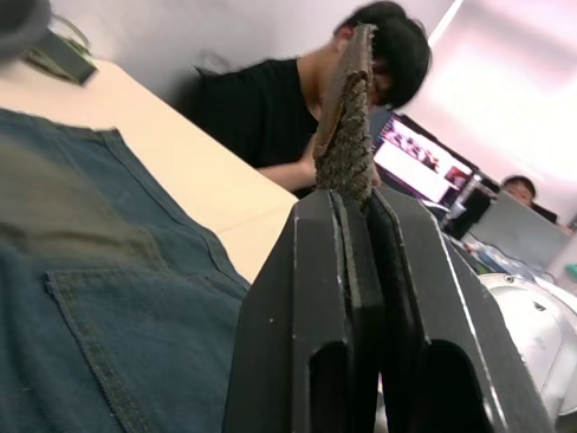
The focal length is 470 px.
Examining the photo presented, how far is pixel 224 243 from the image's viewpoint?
1.599ft

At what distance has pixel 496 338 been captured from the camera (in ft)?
0.20

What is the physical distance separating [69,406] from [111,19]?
628 mm

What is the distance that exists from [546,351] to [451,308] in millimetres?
150

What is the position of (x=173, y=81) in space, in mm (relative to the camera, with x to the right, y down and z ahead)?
(-209, -246, 852)

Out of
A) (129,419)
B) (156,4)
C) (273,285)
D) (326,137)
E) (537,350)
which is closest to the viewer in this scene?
(273,285)

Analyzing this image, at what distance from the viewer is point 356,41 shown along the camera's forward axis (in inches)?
4.72

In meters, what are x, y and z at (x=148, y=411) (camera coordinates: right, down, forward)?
(-0.069, 0.096, 0.237)

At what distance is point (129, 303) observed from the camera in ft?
0.96

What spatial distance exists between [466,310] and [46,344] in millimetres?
227

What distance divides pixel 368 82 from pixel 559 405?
144mm

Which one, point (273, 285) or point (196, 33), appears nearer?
point (273, 285)

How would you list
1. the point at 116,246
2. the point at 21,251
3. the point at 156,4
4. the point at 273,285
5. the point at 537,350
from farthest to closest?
the point at 156,4 → the point at 116,246 → the point at 21,251 → the point at 537,350 → the point at 273,285

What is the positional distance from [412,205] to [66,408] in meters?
0.20

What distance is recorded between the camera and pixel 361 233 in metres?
0.08

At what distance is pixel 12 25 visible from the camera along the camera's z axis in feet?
1.72

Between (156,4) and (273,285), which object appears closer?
(273,285)

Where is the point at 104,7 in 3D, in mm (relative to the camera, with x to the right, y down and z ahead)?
(-261, -296, 666)

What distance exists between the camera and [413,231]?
0.07m

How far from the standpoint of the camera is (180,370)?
10.83 inches

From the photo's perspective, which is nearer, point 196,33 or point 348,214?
point 348,214

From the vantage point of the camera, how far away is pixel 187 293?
1.119 feet
